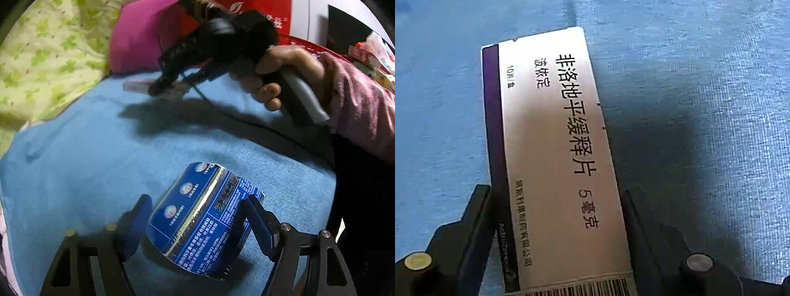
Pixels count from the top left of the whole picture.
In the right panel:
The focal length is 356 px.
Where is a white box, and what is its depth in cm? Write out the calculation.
Position in the image: (560, 183)
Opposite edges: (497, 212), (617, 186)
Size in the image = sqrt((617 - 497)^2 + (212 - 186)^2) = 123 px
Physical size: about 3.9 cm
Distance = focal length * physical size / size in the image = 356 * 3.9 / 123 = 11.3 cm
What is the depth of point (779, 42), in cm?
15.6
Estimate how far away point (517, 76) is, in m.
0.133
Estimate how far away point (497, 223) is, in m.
0.104
